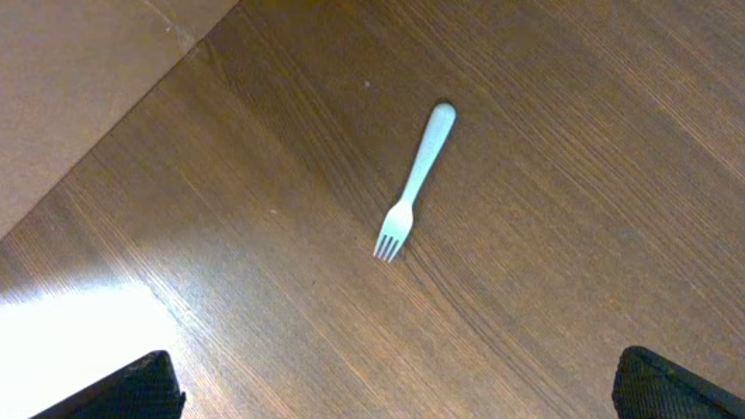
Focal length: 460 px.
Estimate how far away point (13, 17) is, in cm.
33.7
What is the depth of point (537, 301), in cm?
41.9
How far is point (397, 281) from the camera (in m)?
0.435
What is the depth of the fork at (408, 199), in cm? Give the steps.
Physical span ≈ 16.4 cm
Opposite edges: (382, 260), (450, 104)
Span in pixels = √((450 − 382)² + (260 − 104)²) = 170 px
Depth = focal length × physical span ÷ span in pixels = 460 × 16.4 ÷ 170 = 44.4 cm
